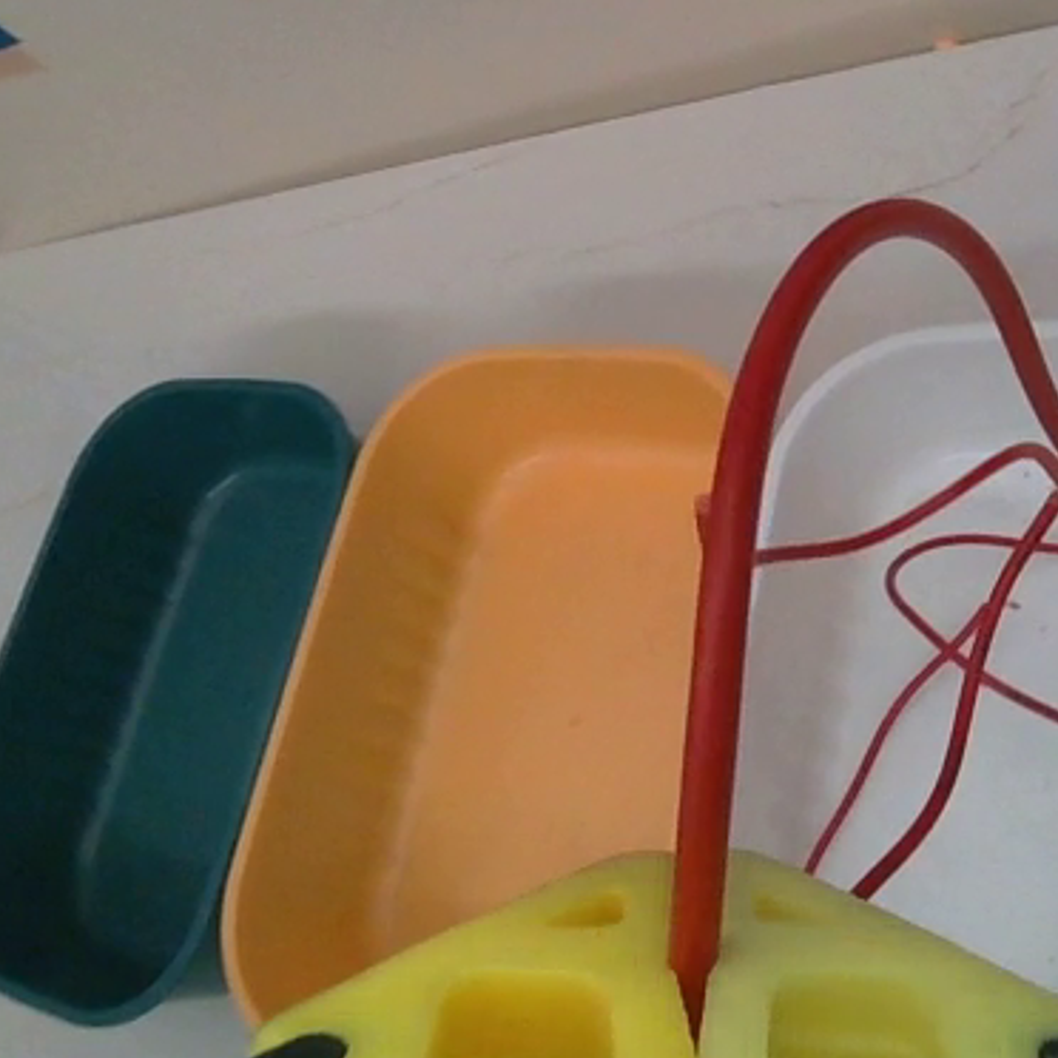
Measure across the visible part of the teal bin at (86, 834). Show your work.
Physical size ~ 24.6 cm
Edges: (51, 1010), (209, 381)
Size in pixels = sqrt((209 - 51)**2 + (1010 - 381)**2) = 649 px
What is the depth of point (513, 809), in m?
0.41
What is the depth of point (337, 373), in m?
0.53
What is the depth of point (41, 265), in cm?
68.6
